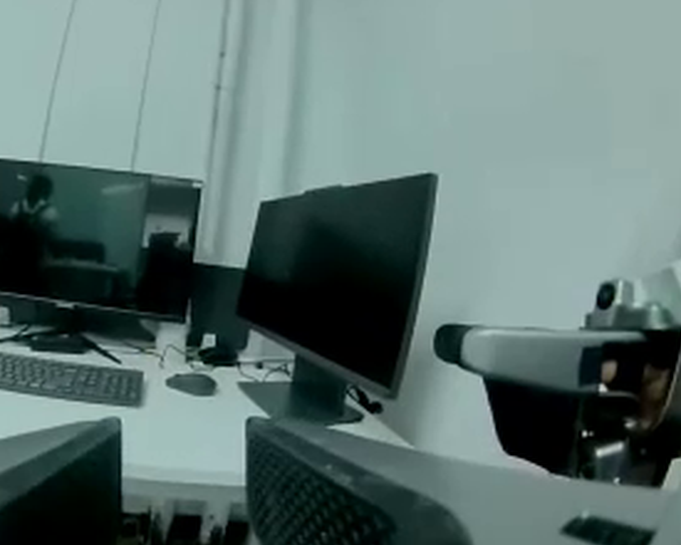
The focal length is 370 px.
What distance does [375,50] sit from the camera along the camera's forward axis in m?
1.119

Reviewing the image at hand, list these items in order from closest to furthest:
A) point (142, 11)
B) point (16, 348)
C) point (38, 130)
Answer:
point (16, 348) < point (38, 130) < point (142, 11)

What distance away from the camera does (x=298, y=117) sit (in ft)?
4.022

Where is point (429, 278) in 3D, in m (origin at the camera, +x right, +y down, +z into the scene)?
(0.196, 0.014, 0.873)

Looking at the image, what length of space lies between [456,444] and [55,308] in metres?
0.993

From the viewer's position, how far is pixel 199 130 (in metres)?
1.008

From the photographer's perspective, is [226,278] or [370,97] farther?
[370,97]

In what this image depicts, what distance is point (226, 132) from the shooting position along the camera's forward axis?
1064 mm

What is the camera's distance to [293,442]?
0.102 meters

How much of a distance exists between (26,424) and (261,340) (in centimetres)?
73.8

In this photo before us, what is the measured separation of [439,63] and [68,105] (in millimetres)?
1083

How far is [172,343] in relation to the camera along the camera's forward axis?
33.47 inches

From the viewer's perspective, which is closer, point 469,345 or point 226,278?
point 469,345

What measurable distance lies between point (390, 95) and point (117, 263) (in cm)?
87.8

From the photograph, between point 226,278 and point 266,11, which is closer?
point 226,278

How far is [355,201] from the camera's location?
69.0 centimetres

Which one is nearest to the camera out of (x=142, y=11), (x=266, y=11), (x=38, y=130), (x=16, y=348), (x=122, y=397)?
(x=122, y=397)

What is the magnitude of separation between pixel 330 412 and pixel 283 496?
0.671m

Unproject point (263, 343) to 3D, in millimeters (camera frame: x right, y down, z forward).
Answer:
(-217, 211, 1096)

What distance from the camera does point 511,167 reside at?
719mm

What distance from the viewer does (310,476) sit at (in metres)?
0.092

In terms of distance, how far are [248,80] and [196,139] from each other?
0.307 meters

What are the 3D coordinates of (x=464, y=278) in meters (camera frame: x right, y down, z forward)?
(0.247, 0.013, 0.792)
